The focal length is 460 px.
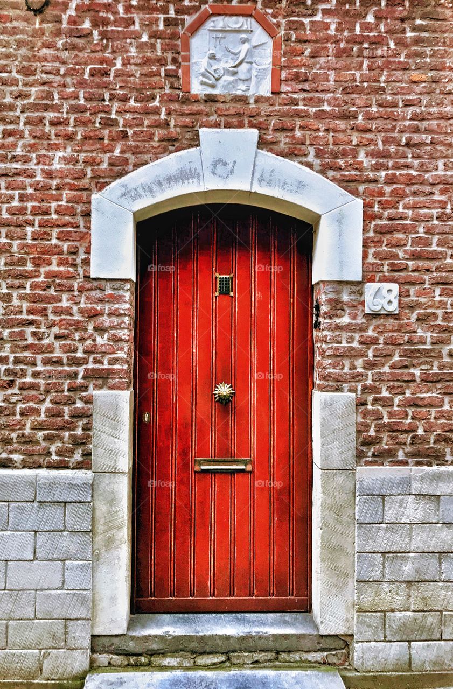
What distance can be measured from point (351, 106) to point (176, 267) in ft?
5.20

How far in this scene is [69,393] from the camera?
2990 mm

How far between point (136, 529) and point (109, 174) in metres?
2.42

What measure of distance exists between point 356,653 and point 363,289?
237 cm

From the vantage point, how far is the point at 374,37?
3.04 metres

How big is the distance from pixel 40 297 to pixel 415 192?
2.59 m

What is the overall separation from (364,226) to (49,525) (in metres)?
2.83

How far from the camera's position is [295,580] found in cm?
321

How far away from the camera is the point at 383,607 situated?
2.98 m

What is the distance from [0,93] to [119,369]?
1.95m

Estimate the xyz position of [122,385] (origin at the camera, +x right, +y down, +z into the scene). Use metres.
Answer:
(-0.68, 0.26, 2.99)

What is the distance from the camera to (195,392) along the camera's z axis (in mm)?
3236

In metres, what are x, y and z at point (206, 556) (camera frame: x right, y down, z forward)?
(-0.14, 1.48, 3.20)

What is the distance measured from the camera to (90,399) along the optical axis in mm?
2996

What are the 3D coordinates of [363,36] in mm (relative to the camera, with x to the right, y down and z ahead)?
(903, -2032, 3033)

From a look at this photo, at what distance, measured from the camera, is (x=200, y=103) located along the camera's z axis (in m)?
3.03

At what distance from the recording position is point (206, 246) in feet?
10.8

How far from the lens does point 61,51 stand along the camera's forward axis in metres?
2.99
